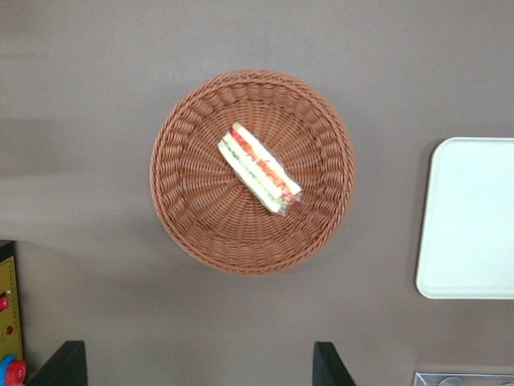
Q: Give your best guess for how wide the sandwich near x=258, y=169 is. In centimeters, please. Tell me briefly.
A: The true width of the sandwich near x=258, y=169 is 5.3 cm.
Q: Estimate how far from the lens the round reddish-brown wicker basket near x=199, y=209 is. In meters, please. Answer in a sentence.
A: Measured from the camera, the round reddish-brown wicker basket near x=199, y=209 is 0.611 m away.
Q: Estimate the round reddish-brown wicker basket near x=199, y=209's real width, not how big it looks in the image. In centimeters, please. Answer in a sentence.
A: To fit around the round reddish-brown wicker basket near x=199, y=209, the fingers should spread 29.3 cm.
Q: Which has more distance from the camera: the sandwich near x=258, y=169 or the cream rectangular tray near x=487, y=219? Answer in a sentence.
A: Between the cream rectangular tray near x=487, y=219 and the sandwich near x=258, y=169, the object deeper in the scene is the cream rectangular tray.
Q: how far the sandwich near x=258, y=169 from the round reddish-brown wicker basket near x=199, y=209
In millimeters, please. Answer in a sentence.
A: Measured point to point, the sandwich near x=258, y=169 and the round reddish-brown wicker basket near x=199, y=209 are 140 mm apart.
